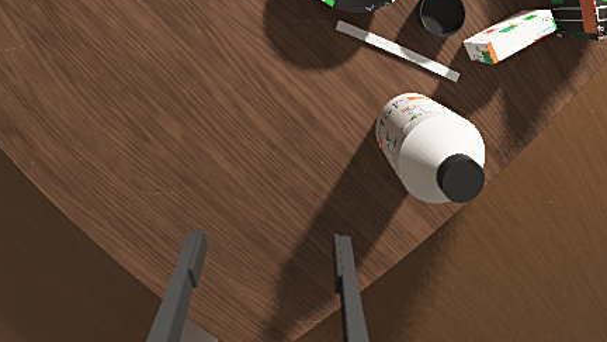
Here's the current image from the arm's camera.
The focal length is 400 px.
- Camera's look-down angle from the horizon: 70°
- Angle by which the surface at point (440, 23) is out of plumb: 90°
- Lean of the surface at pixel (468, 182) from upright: 90°
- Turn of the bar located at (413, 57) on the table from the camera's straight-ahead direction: 70°
